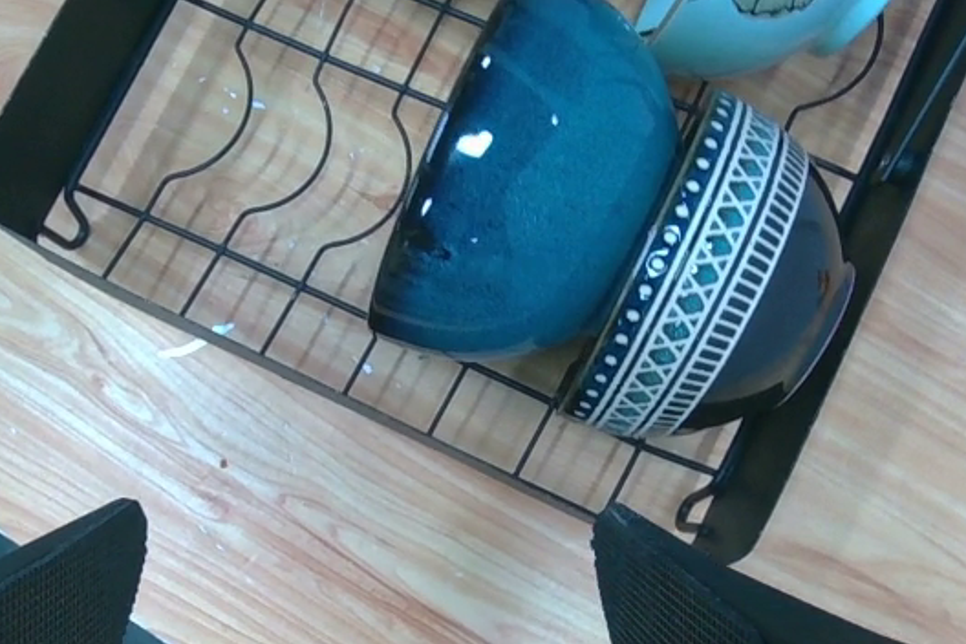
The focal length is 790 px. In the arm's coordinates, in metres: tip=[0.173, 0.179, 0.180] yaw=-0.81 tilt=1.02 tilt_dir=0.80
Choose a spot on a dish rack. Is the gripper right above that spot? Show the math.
Dish rack: pixel (191, 77)
Where the gripper would land: (411, 527)
Error right in the picture ≈ -0.095 m
Error up in the picture ≈ 0.194 m
Picture right, in the arm's axes = (cos(yaw), sin(yaw)) = (cos(-0.81), sin(-0.81)) = (0.689, -0.724)
Picture up, in the arm's axes = (-sin(yaw), cos(yaw)) = (0.724, 0.689)
Move = error right × picture right + error up × picture up = -0.095 × (0.689, -0.724) + 0.194 × (0.724, 0.689) = (0.075, 0.202) m
Goal = tip + move = (0.173, 0.179) + (0.075, 0.202) = (0.248, 0.381) m
Length of the move = √(0.075² + 0.202²) = 0.215 m
Lined up (within 0.02 m)? 0.215 ≥ 0.02, so no
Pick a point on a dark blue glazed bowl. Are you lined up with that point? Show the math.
Dark blue glazed bowl: pixel (542, 174)
Where the gripper would land: (411, 527)
Error right in the picture ≈ 0.040 m
Error up in the picture ≈ 0.085 m
Picture right, in the arm's axes = (cos(yaw), sin(yaw)) = (cos(-0.81), sin(-0.81)) = (0.689, -0.724)
Picture up, in the arm's axes = (-sin(yaw), cos(yaw)) = (0.724, 0.689)
Move = error right × picture right + error up × picture up = 0.040 × (0.689, -0.724) + 0.085 × (0.724, 0.689) = (0.089, 0.030) m
Goal = tip + move = (0.173, 0.179) + (0.089, 0.030) = (0.262, 0.209) m
Length of the move = √(0.089² + 0.030²) = 0.094 m
Lined up (within 0.02 m)? 0.094 ≥ 0.02, so no
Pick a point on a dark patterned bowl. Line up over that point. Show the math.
Dark patterned bowl: pixel (730, 310)
Where the gripper would land: (411, 527)
Error right in the picture ≈ 0.090 m
Error up in the picture ≈ 0.055 m
Picture right, in the arm's axes = (cos(yaw), sin(yaw)) = (cos(-0.81), sin(-0.81)) = (0.689, -0.724)
Picture up, in the arm's axes = (-sin(yaw), cos(yaw)) = (0.724, 0.689)
Move = error right × picture right + error up × picture up = 0.090 × (0.689, -0.724) + 0.055 × (0.724, 0.689) = (0.102, -0.027) m
Goal = tip + move = (0.173, 0.179) + (0.102, -0.027) = (0.275, 0.152) m
Length of the move = √(0.102² + (-0.027)²) = 0.106 m
Lined up already (within 0.02 m)? 0.106 ≥ 0.02, so no
